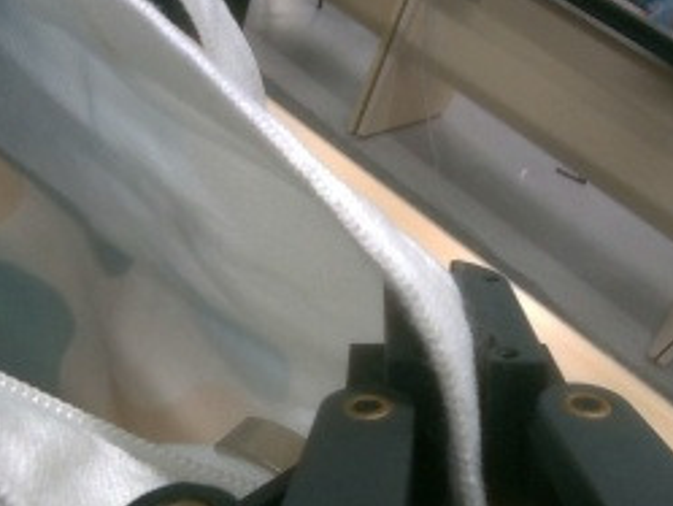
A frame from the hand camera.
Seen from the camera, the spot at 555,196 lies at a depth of two hundred thirty-four centimetres.
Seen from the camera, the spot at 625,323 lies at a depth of one hundred eighty-six centimetres.
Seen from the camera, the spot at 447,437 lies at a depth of eight centimetres.
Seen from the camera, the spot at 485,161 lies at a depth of two hundred thirty-six centimetres.
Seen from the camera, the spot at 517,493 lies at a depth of eight centimetres.
